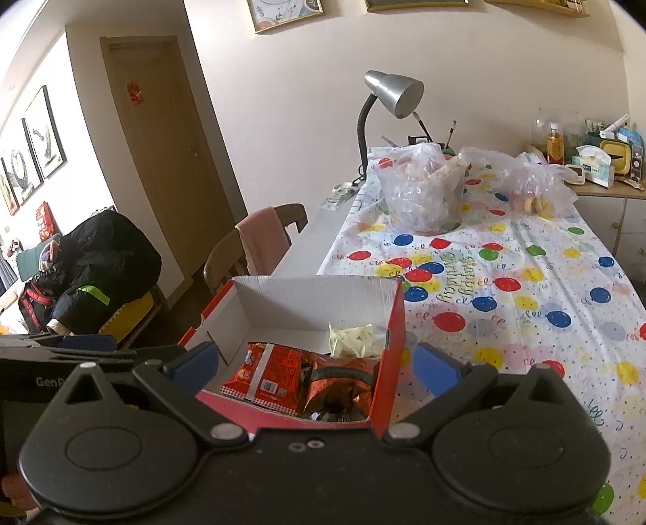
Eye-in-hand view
Input: What is the true 3D distance from the red snack bag at (269, 374) to the balloon-print tablecloth at (525, 283)? Measure in centimetres. Reply in plain English.
Output: Straight line: 43.0 cm.
Input: Depth check: which is nearer the camera, the balloon-print tablecloth at (525, 283) or the dark orange bag at (337, 384)? Reply in plain English.
Output: Pretty sure it's the dark orange bag.
Input: How much distance separates the camera from the red snack bag at (269, 374)? Measure in centimetres. Reply in plain English.
Output: 35.0 cm, roughly.
Input: Which one is more in the foreground, the spot at (489, 181) or the pale yellow wrapper at (353, 335)? Reply in plain English.
Output: That's the pale yellow wrapper at (353, 335).
Input: What's the range from the camera to the spot at (170, 207)? Measure in centimetres. Reply in plain English.
Output: About 201.8 cm from the camera.
Input: What's the z-distance of the spot at (237, 482) from the camera? Measure in centimetres. Reply in plain English.
Output: Its depth is about 4.3 cm.
Input: The spot at (99, 224) and the spot at (507, 282): which is further from the camera? Reply in plain English.
Output: The spot at (99, 224), I'd say.
